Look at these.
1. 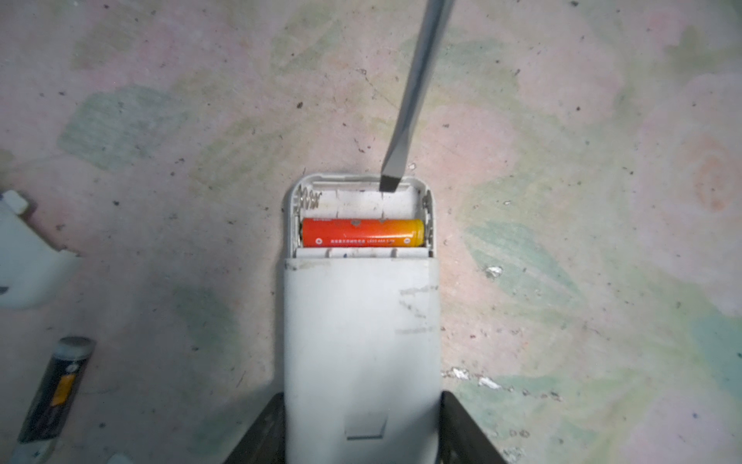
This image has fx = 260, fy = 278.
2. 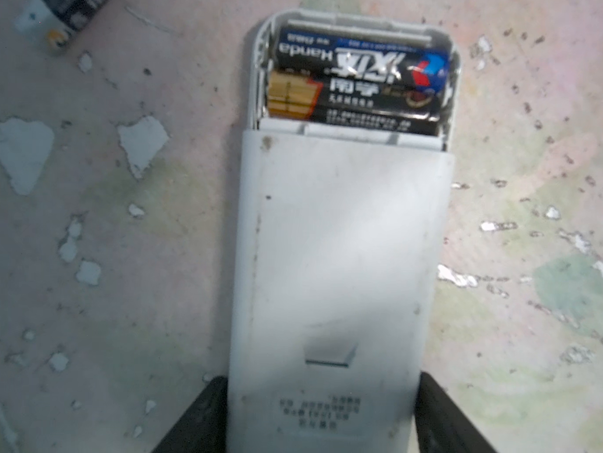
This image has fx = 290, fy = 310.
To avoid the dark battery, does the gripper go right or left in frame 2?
left
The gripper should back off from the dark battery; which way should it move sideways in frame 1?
right
